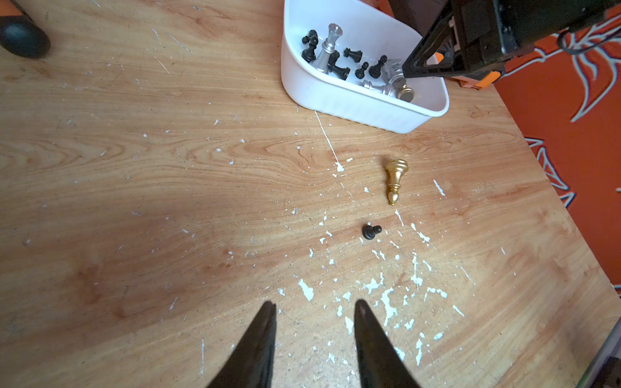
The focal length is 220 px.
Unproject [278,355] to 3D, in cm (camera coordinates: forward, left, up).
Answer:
(18.2, 3.0, -13.2)

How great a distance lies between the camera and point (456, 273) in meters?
0.291

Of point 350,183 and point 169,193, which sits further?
point 350,183

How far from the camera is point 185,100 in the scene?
22.9cm

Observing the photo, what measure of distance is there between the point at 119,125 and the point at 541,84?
2.796 feet

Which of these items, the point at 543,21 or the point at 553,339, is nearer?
the point at 543,21

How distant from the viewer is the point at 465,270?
11.77 inches

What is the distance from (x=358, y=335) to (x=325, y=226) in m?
0.159

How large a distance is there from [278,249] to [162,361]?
0.110 meters

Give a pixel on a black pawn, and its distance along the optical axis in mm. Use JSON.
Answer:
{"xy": [371, 231], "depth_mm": 251}

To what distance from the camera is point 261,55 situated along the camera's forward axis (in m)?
0.293

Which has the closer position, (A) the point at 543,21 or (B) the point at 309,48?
(A) the point at 543,21

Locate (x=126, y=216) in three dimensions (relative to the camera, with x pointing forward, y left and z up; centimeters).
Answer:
(17.6, 15.2, -2.2)

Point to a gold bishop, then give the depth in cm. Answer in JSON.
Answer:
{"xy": [394, 179], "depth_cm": 28.9}

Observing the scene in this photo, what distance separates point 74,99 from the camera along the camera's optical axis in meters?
0.191

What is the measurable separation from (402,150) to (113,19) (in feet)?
1.253

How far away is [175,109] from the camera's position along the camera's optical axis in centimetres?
22.3

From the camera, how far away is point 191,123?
0.733ft

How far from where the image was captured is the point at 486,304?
0.292m
